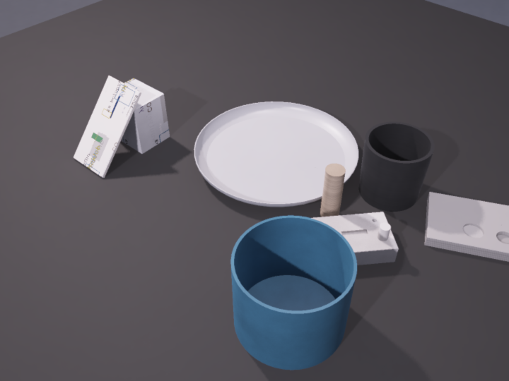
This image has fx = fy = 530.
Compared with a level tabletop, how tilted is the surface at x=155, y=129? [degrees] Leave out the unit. 90
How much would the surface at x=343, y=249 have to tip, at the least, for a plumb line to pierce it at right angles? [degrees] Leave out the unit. 90
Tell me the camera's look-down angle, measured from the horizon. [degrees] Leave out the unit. 43
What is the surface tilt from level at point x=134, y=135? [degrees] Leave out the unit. 90
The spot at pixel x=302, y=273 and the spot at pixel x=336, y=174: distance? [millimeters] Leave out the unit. 117
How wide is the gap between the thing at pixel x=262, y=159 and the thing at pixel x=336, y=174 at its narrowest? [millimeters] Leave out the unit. 5
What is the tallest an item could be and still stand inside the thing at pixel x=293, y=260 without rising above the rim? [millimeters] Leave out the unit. 91
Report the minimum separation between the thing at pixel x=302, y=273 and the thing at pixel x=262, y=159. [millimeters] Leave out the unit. 91
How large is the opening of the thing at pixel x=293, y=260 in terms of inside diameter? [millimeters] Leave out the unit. 109
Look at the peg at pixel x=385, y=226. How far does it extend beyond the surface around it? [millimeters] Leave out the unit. 18
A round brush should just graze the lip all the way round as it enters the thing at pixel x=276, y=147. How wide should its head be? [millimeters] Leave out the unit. 220
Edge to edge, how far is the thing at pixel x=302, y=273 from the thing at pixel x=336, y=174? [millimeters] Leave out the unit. 90
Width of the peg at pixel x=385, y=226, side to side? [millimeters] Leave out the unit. 12
